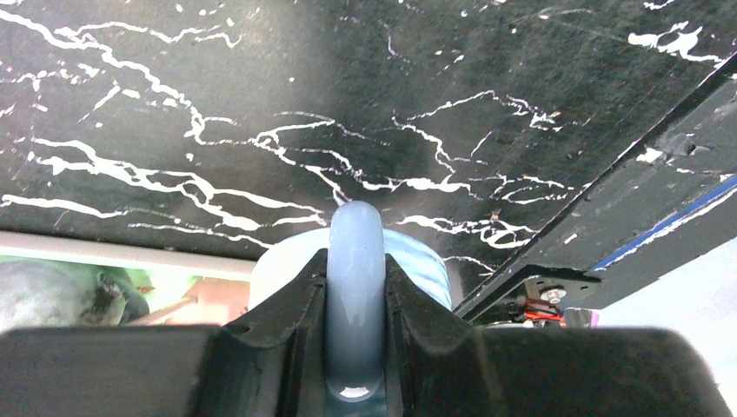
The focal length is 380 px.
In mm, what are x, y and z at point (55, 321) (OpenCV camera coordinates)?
(-172, 62, 208)

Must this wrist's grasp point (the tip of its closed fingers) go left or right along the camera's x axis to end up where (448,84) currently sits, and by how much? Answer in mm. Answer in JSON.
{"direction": "right", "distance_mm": 37}

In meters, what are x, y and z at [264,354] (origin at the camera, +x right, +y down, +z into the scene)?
(-0.011, 0.017, 0.044)

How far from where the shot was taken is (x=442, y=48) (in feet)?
0.456

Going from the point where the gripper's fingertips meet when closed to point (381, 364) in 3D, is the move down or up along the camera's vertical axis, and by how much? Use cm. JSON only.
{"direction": "down", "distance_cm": 2.5}

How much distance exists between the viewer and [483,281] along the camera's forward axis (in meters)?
0.296

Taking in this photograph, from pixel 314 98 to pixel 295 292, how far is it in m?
0.091

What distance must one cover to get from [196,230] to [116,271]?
6.4cm

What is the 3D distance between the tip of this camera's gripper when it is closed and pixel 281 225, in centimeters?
9.4

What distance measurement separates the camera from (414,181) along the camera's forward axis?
19.9cm

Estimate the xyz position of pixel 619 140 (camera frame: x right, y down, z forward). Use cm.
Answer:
(12.2, -3.4, 17.6)

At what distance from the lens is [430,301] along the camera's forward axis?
3.59 inches

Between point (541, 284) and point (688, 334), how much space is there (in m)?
0.244

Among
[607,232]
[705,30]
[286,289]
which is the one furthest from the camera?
[607,232]

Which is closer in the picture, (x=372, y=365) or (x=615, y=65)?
(x=372, y=365)

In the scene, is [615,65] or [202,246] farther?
[202,246]

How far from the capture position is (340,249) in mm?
115

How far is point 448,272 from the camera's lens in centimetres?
28.1

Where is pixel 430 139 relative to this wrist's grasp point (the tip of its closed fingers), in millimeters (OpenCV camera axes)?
(34, -52, 26)

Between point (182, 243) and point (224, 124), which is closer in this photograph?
point (224, 124)

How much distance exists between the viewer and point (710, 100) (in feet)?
0.529

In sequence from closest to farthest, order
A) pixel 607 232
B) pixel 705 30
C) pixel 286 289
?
pixel 286 289
pixel 705 30
pixel 607 232

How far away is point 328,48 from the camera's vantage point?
0.455 feet

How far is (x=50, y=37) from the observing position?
13.4 cm

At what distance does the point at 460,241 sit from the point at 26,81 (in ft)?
0.764

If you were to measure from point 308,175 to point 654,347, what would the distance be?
6.82 inches

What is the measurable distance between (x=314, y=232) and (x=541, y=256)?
0.605 feet
